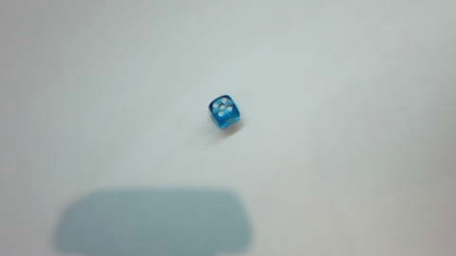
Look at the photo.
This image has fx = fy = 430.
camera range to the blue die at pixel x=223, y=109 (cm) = 19.9
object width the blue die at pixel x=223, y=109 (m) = 0.012
